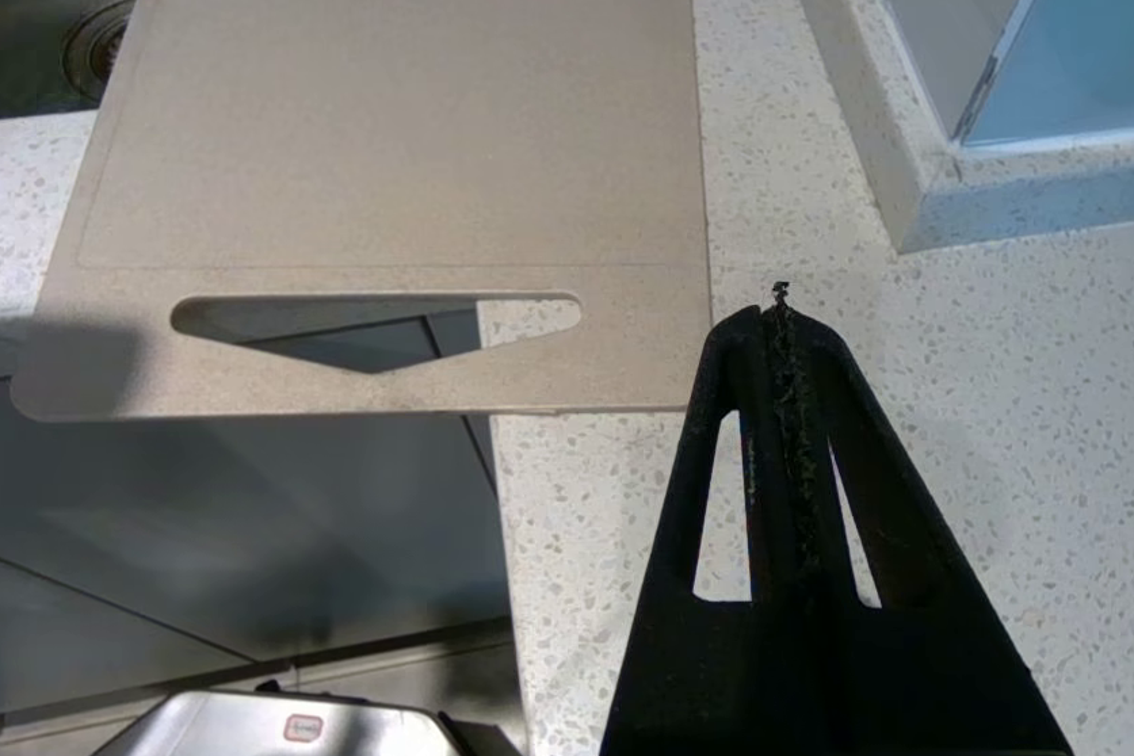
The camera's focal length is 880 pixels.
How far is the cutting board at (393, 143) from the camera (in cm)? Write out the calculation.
Actual size ≈ 25.0 cm
Edge pixels: (88, 149), (698, 138)
Size in pixels = √((698 − 88)² + (149 − 138)²) = 610 px
Distance = focal length × actual size ÷ size in pixels = 880 × 25.0 ÷ 610 = 36.1 cm
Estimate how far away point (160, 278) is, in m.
0.327
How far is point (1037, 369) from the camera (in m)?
0.348
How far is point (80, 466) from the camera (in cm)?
42.9
